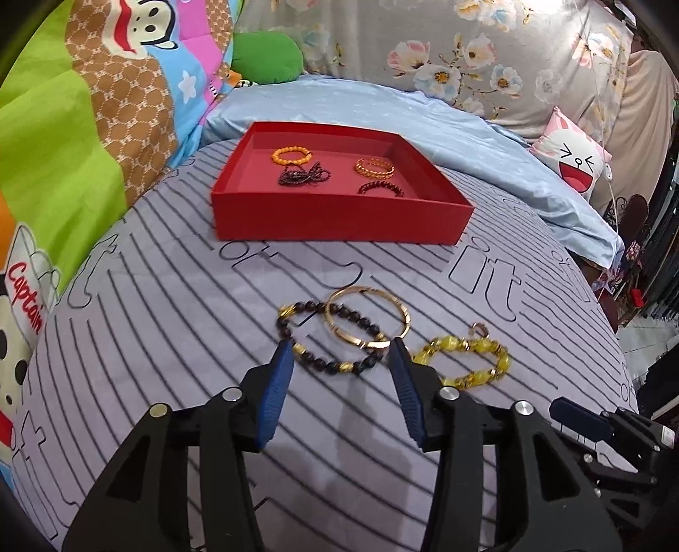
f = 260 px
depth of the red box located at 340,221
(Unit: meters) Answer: 0.214 meters
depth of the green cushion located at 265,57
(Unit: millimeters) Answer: 677 millimeters
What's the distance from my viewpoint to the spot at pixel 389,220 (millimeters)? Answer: 219 millimeters
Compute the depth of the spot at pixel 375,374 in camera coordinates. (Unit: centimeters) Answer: 15.4 centimeters
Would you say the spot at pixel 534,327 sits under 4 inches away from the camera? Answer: No
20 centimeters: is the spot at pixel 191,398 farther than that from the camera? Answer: No
